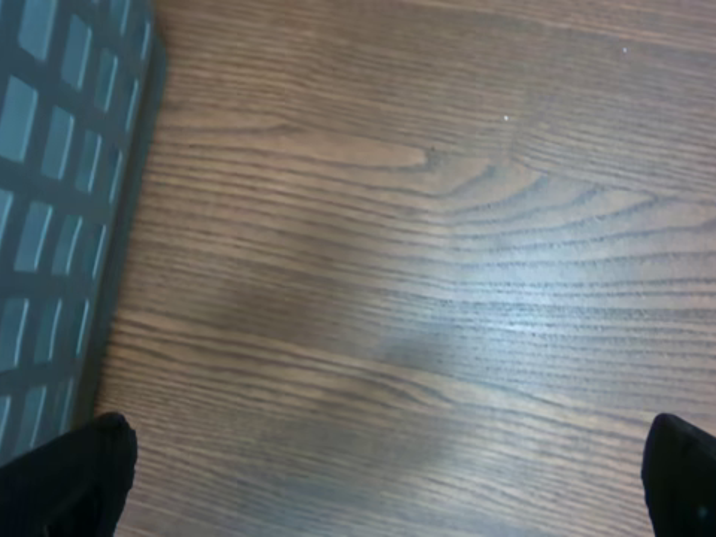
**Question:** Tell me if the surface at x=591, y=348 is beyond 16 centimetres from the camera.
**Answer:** Yes.

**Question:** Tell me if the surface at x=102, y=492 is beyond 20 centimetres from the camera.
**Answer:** No.

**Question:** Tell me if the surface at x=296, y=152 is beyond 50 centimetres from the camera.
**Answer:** No.

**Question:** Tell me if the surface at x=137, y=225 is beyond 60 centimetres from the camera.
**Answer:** No.

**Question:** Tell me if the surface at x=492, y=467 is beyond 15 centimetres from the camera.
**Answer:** Yes.

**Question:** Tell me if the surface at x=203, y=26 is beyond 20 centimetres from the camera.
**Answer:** Yes.

